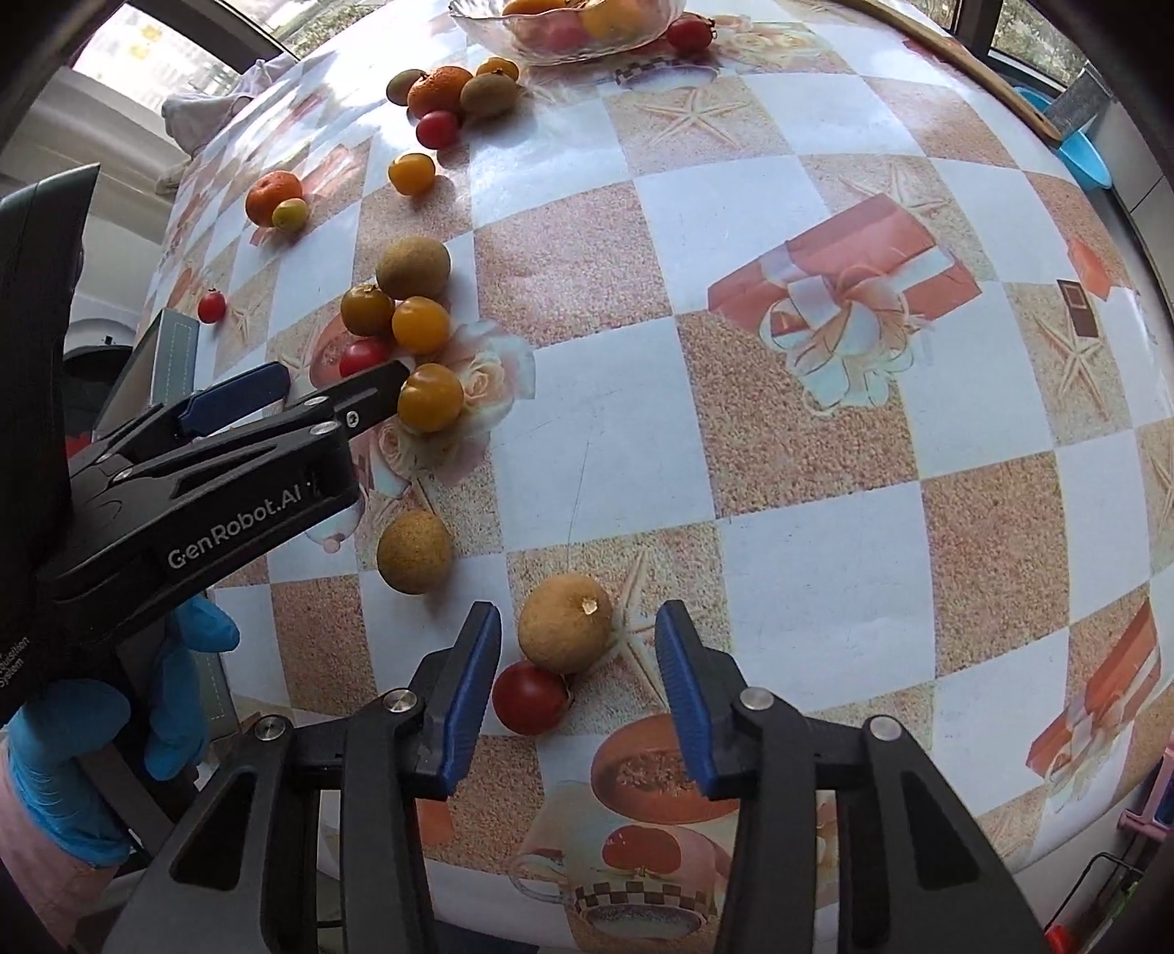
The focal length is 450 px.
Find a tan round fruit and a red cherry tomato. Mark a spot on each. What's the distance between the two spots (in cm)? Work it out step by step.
Tan round fruit: pixel (564, 627), depth: about 11.3 cm
Red cherry tomato: pixel (368, 352), depth: about 14.8 cm
Offset across the image: about 11.4 cm
Depth offset = 14.8 - 11.3 = 3.5 cm
Total distance = sqrt(offset across the image^2 + depth offset^2) = sqrt(11.4^2 + 3.5^2) = 11.9 cm
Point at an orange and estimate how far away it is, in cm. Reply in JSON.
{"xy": [422, 326], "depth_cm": 14.1}
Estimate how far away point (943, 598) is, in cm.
10.0
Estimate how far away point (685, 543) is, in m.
0.13
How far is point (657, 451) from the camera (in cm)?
13.0
